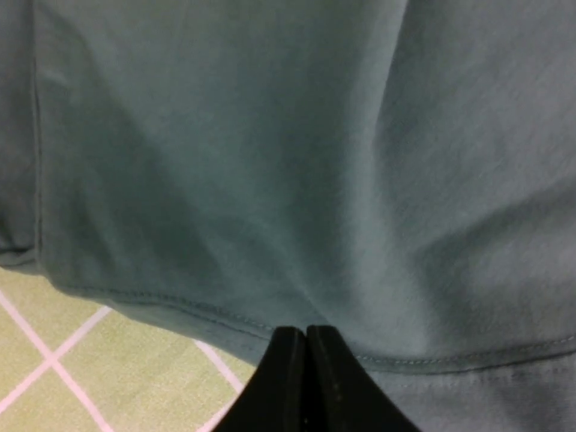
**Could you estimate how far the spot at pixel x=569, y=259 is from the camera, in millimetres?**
The depth is 155 mm.

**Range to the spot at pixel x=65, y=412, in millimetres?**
The spot at pixel x=65, y=412 sits about 178 mm away.

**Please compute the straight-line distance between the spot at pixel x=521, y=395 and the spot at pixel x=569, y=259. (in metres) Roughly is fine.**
roughly 0.04 m

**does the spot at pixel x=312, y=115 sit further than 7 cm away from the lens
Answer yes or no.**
Yes.

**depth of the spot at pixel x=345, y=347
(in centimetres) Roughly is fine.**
Maybe 10 cm.

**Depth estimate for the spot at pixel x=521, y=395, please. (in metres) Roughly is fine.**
It's roughly 0.16 m from the lens.

